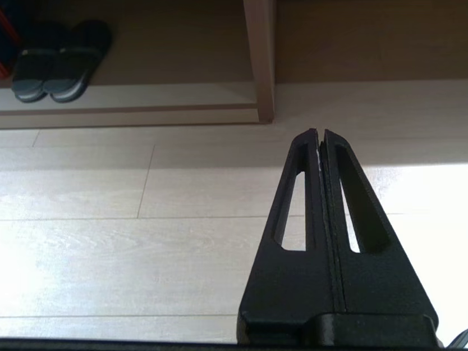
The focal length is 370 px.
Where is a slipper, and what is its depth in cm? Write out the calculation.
Pixel: (87, 44)
Edges: (59, 50), (95, 70)
Size in pixels = √((95 - 59)² + (70 - 50)²) = 41 px
Real size ≈ 10.7 cm
Distance = focal length × real size / size in pixels = 370 × 10.7 / 41 = 96.6 cm
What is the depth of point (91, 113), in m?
0.870
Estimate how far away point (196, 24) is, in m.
1.026
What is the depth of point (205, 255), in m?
0.738
